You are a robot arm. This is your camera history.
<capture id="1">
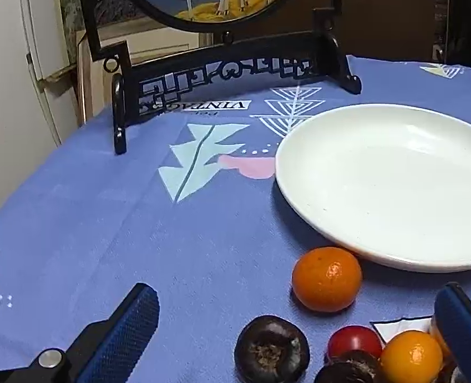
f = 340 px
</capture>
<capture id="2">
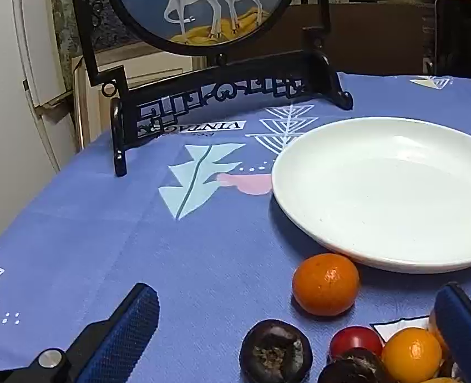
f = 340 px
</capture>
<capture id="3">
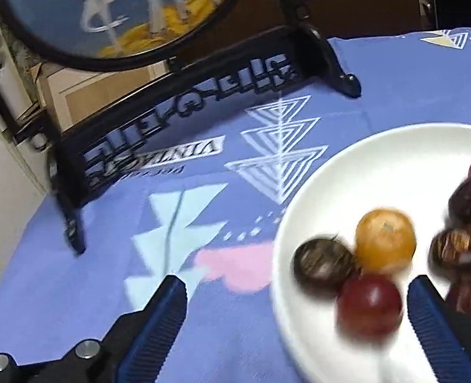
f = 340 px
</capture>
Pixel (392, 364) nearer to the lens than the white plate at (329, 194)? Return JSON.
{"estimate": true}
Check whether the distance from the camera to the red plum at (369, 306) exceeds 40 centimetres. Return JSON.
{"estimate": false}
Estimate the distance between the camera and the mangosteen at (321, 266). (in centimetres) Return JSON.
{"estimate_cm": 19.1}
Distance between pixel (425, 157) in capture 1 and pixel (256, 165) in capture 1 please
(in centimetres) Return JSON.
{"estimate_cm": 18.6}
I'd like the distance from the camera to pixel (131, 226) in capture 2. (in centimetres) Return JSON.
{"estimate_cm": 34.9}
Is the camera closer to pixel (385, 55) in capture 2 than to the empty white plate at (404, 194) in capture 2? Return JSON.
{"estimate": false}
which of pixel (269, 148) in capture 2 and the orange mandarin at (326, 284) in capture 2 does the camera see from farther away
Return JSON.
{"estimate": "pixel (269, 148) in capture 2"}
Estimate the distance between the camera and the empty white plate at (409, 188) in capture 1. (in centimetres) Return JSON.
{"estimate_cm": 29.1}
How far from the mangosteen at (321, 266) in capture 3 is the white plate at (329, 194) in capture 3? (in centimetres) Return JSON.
{"estimate_cm": 7.4}
